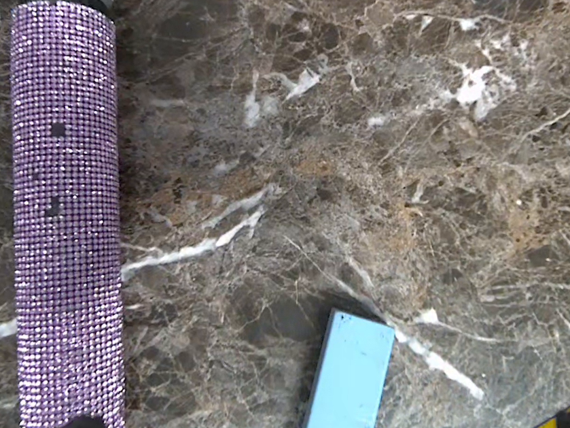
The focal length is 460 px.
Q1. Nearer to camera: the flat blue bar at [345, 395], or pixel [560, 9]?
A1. The flat blue bar at [345, 395] is closest.

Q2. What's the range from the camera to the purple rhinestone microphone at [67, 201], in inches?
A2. Maybe 7.2 in.

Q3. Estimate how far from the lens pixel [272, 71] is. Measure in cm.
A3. Close to 23.0 cm.

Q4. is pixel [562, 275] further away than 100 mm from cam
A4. yes

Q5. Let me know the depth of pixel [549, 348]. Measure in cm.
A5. Pixel [549, 348] sits about 21.7 cm away.

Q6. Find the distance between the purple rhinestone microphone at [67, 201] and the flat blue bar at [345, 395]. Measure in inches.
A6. About 5.3 in.

